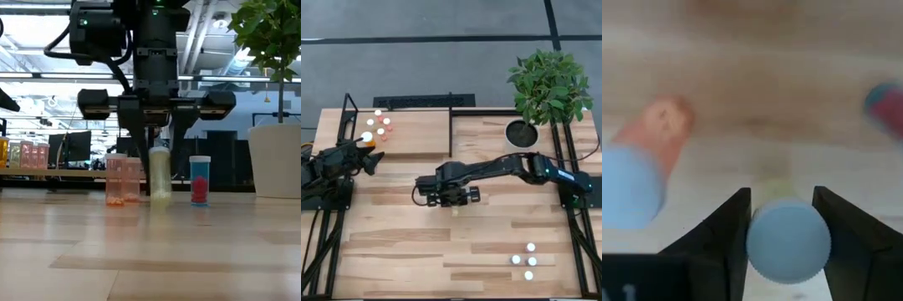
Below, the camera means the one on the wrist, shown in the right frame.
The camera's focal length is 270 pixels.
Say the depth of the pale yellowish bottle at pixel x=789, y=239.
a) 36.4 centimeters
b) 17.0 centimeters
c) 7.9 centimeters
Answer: c) 7.9 centimeters
